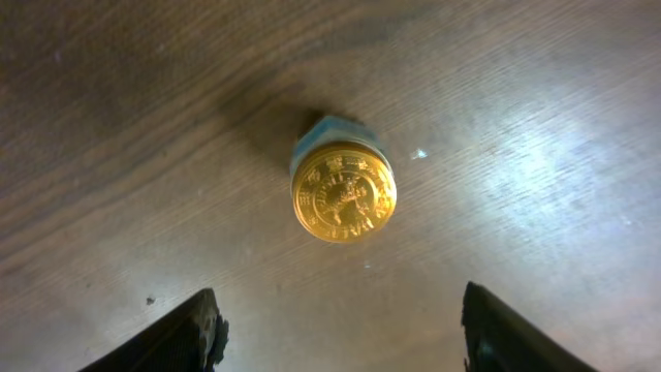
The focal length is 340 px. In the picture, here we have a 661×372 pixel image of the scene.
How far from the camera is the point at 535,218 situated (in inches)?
7.58

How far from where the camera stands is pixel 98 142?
0.544 feet

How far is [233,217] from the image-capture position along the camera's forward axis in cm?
18.5

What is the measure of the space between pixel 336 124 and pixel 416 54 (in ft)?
0.16

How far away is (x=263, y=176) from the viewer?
17.6 centimetres

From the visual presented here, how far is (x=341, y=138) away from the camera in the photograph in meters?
0.12

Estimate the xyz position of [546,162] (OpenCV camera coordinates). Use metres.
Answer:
(0.118, -0.012, 0.179)

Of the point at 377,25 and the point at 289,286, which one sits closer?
the point at 377,25

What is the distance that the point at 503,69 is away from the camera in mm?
159

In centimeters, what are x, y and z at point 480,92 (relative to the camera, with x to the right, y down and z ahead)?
(7.5, -4.5, 16.3)

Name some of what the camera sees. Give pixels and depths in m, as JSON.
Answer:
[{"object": "jar", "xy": [344, 193], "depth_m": 0.123}]

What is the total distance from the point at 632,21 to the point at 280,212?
191 mm

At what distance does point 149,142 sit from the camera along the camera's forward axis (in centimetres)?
16.7

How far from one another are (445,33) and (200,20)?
110mm

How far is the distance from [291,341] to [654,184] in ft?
0.77

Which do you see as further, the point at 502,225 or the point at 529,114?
the point at 502,225

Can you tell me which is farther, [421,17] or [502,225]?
[502,225]

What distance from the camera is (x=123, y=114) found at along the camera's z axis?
0.16 m
